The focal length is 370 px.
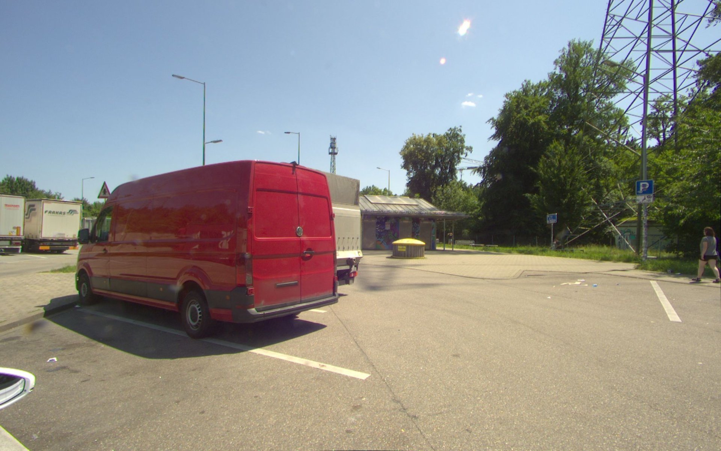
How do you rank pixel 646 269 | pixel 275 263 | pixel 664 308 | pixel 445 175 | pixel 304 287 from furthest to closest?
pixel 445 175 → pixel 646 269 → pixel 664 308 → pixel 304 287 → pixel 275 263

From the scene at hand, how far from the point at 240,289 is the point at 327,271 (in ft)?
5.10

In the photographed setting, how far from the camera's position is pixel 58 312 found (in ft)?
23.9

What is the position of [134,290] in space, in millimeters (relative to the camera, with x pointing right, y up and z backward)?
(-4062, -999, -6606)

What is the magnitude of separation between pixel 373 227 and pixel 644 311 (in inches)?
894

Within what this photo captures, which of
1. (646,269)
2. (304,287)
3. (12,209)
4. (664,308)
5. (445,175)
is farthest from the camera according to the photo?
(445,175)

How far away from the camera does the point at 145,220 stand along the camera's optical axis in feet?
21.4

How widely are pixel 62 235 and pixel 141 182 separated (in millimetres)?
28214

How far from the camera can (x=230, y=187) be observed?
5162 mm

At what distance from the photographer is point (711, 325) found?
6.17 meters

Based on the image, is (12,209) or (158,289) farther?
(12,209)

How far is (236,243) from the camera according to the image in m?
4.93

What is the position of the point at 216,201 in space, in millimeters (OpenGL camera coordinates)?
(-2086, 431, -5319)

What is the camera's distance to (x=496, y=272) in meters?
15.0

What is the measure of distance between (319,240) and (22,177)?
286 ft

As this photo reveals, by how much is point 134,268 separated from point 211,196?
254 cm

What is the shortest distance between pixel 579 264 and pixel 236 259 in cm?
1834

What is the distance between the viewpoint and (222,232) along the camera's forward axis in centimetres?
515

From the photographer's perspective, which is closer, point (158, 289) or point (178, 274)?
point (178, 274)

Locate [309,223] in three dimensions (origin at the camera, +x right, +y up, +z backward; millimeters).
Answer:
(-794, 140, -5739)

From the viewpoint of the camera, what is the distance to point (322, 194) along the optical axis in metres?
6.03

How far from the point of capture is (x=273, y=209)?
5.19 m

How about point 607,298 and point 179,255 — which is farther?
point 607,298
